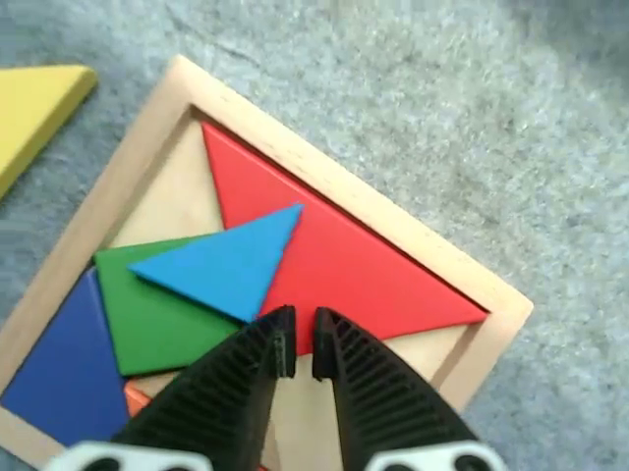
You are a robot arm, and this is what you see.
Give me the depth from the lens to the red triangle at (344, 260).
About 124 mm.
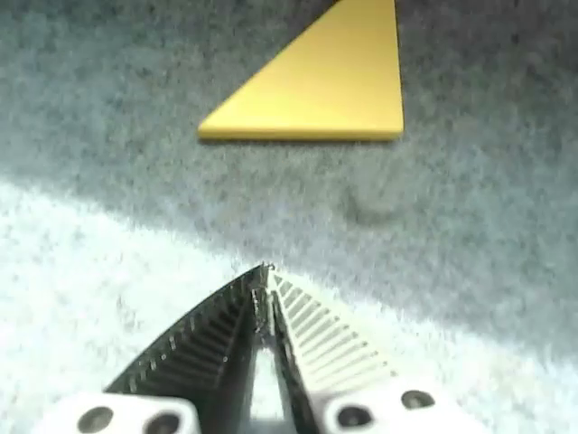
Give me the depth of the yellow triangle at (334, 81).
About 133 mm.
